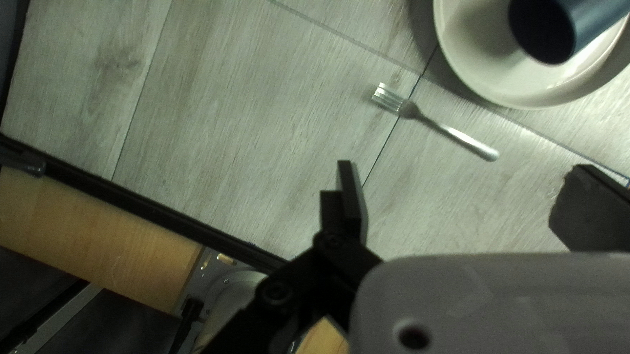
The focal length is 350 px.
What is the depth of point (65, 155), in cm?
47.5
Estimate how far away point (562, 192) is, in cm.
14.5
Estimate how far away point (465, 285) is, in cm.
7.4
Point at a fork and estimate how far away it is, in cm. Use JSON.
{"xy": [399, 105], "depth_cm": 45.0}
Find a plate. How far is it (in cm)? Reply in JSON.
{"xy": [519, 83], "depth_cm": 43.4}
